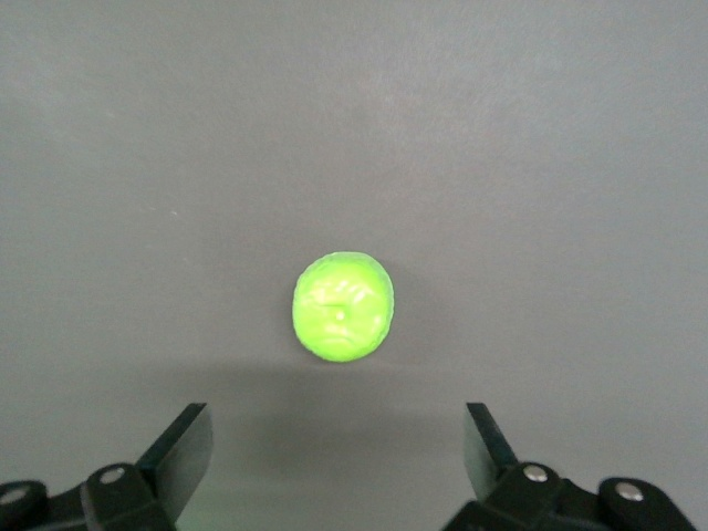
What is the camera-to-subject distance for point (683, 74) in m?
0.31

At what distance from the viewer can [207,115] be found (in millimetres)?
312

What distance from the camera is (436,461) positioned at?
34.1cm

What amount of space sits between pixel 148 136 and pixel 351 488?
1.034 ft

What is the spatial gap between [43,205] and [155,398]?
0.17 m

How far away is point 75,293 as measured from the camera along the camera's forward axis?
0.33 metres

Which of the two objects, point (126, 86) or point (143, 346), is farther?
point (143, 346)

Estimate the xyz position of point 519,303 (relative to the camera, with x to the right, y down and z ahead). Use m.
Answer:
(0.124, 0.028, 0.326)

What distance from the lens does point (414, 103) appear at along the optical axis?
0.31 metres

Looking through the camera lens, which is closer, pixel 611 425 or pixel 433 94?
pixel 433 94

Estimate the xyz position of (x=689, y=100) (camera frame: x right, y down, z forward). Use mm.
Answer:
(242, -121, 308)

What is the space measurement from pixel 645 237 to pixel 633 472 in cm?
18.9

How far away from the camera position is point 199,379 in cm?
33.5

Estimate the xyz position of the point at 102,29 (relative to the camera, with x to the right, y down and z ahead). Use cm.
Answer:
(-18.3, -17.2, 30.6)

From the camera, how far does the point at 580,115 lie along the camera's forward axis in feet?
1.02

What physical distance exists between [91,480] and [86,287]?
10.48 inches

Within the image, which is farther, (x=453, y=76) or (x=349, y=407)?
(x=349, y=407)

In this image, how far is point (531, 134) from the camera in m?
0.31

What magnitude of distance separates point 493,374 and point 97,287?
0.31 meters

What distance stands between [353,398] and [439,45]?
0.27m

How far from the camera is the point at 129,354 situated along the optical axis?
0.33 m
